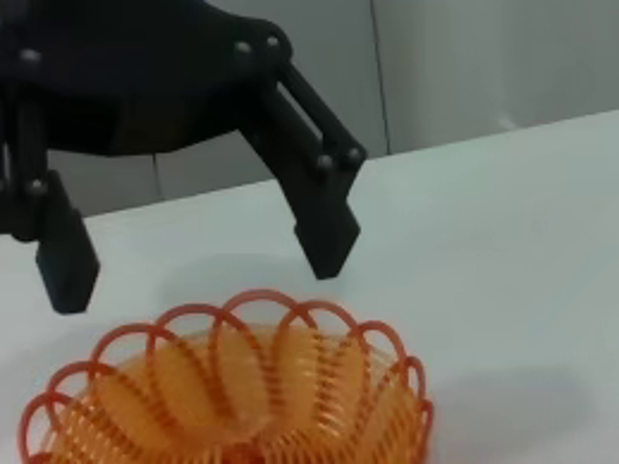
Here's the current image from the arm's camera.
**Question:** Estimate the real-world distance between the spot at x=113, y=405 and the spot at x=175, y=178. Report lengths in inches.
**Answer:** ~63.1 inches

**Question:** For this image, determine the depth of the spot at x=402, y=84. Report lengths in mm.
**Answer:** ~2002 millimeters

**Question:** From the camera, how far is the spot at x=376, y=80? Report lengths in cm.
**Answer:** ~211.4 centimeters

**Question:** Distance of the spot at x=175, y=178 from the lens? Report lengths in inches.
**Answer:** ~84.5 inches

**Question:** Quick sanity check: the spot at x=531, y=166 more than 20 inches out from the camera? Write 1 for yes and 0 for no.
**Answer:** 1

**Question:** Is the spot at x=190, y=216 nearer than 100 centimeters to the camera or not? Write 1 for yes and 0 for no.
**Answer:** 1

